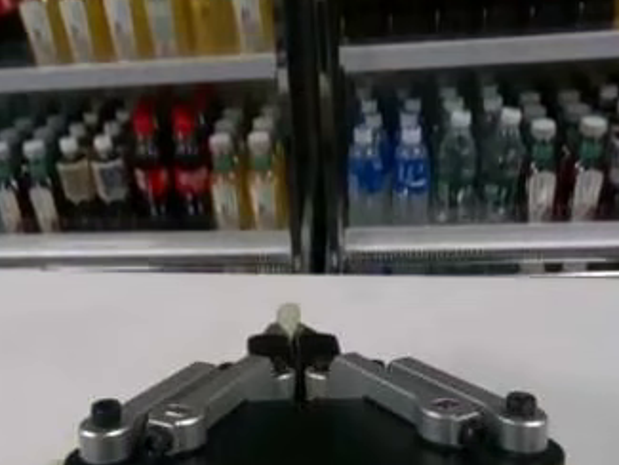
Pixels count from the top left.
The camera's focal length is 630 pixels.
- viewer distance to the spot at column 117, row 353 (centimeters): 32
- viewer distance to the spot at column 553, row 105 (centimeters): 117
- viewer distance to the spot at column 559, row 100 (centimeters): 115
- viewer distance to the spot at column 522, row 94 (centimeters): 117
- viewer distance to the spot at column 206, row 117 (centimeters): 117
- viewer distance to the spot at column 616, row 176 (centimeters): 108
